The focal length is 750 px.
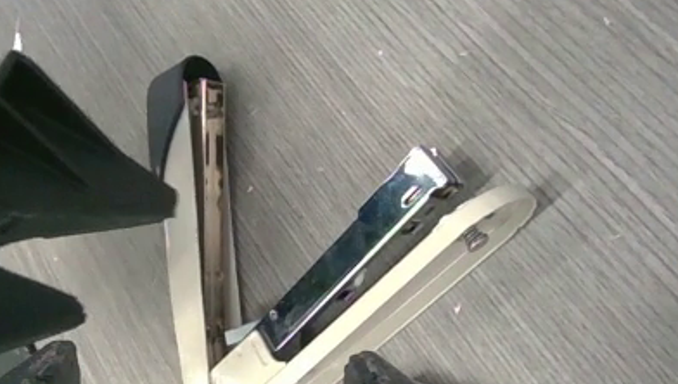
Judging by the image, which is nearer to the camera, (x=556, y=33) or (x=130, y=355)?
(x=556, y=33)

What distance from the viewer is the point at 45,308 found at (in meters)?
0.316

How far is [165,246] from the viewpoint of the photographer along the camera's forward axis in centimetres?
34.6

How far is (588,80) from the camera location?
250 millimetres

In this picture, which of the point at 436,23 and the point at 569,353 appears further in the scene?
the point at 436,23

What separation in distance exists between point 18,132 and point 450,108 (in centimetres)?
14.7

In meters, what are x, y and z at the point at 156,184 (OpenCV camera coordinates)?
(-0.067, -0.003, 0.270)

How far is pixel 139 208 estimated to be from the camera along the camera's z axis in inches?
10.18

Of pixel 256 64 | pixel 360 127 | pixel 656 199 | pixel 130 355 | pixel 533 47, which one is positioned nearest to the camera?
pixel 656 199

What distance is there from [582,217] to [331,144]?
98mm

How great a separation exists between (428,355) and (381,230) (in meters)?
0.050

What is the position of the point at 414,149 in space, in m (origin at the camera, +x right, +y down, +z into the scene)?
(0.026, -0.015, 0.280)

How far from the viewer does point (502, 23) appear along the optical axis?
26.6cm

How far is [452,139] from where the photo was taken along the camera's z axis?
0.894 ft

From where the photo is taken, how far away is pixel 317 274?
27.3 centimetres

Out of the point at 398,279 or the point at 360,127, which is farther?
the point at 360,127

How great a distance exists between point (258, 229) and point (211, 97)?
0.193 ft

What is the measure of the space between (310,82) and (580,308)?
13.3cm

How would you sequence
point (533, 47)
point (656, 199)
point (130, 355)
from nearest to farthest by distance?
point (656, 199)
point (533, 47)
point (130, 355)

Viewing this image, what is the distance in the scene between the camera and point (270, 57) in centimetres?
31.8

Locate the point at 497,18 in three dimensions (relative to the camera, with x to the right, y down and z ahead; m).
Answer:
(0.051, -0.057, 0.267)

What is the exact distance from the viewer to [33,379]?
0.111 m

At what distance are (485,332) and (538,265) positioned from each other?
0.095ft
